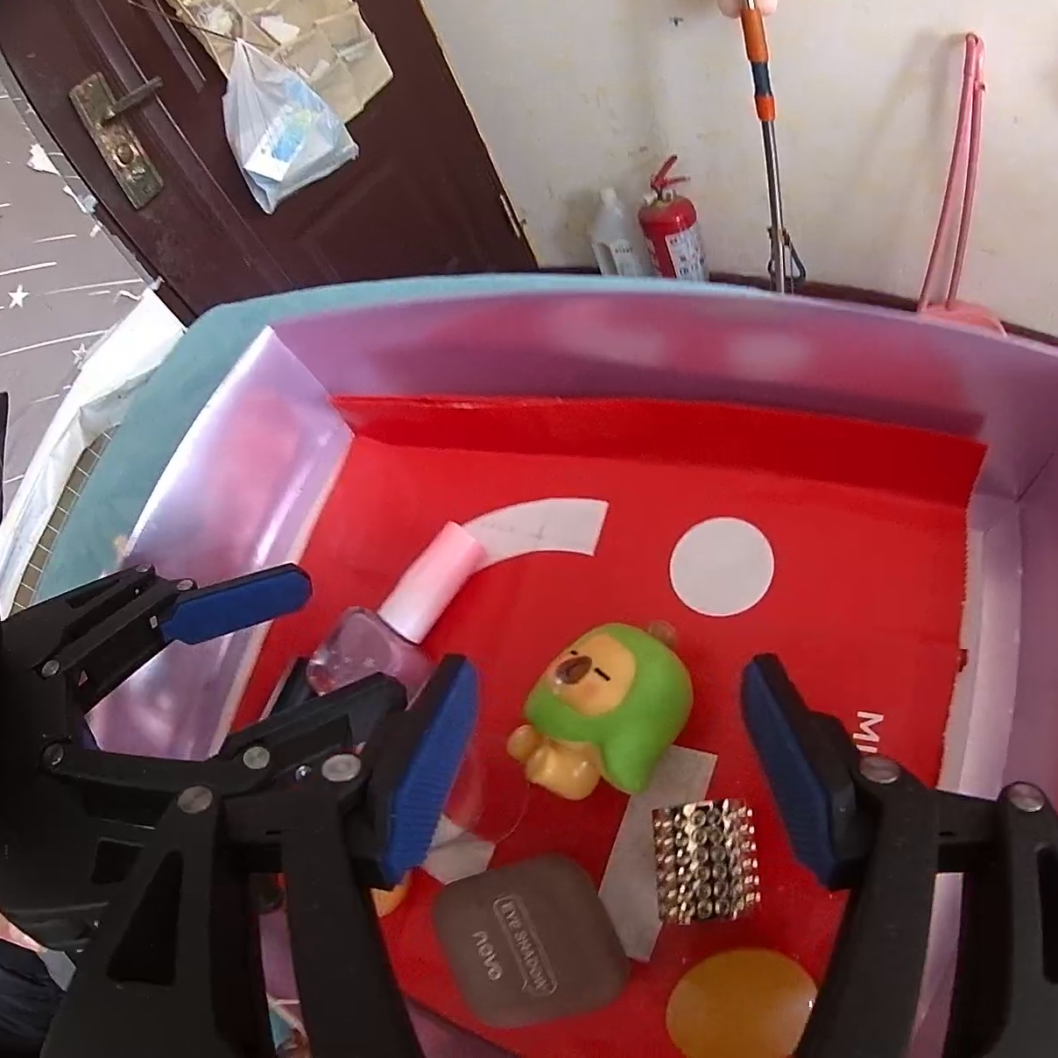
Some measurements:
[request] Suppose a cable pulls the green-hooded figurine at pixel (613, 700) and the bottle at pixel (617, 249) toward the lens at the same speed. Does the green-hooded figurine arrive first? Answer in JSON.
[reply] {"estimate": "yes"}
[request] If the camera moved only as far as the bottle at pixel (617, 249) is away, would it still fall short of the green-hooded figurine? Answer in JSON.
[reply] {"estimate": "no"}
